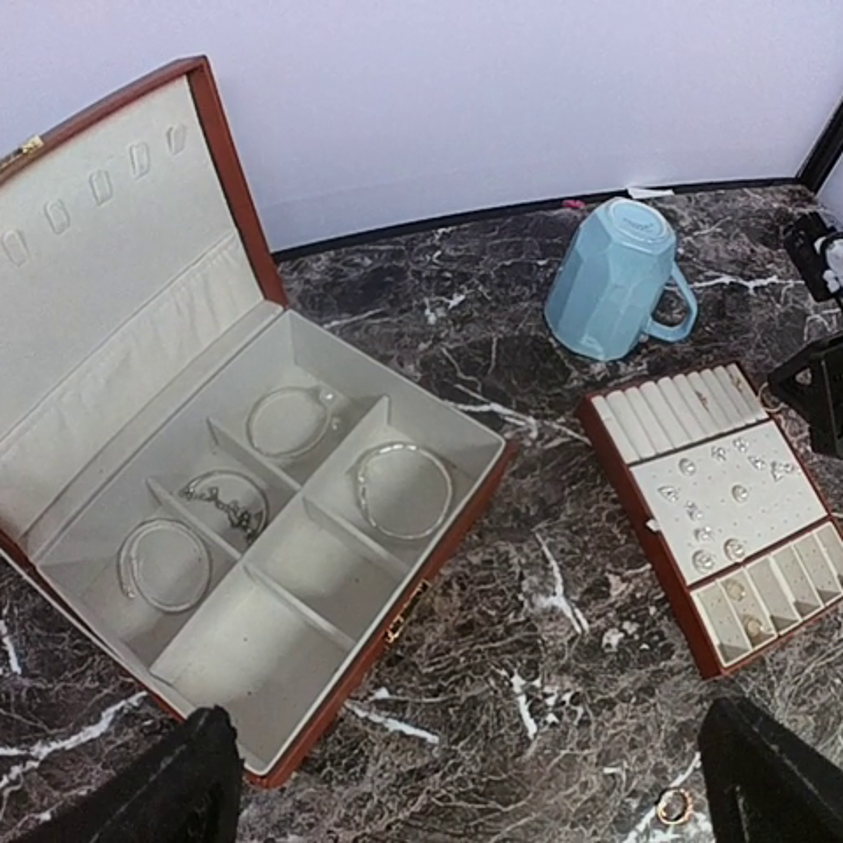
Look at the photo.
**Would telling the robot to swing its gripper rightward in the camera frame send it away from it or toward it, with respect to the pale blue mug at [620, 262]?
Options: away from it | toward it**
toward it

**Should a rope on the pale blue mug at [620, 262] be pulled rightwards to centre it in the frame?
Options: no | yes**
no

